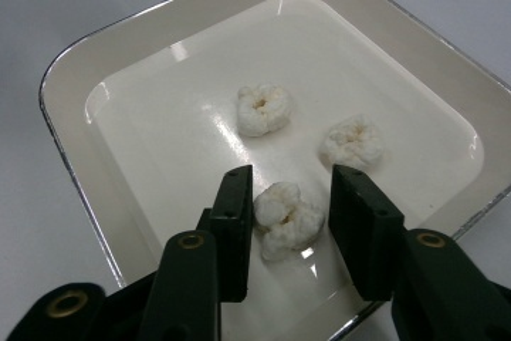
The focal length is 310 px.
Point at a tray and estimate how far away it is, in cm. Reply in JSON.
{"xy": [142, 83], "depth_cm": 14.3}
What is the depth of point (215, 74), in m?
0.144
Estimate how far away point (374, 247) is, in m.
0.069
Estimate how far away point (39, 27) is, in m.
0.164
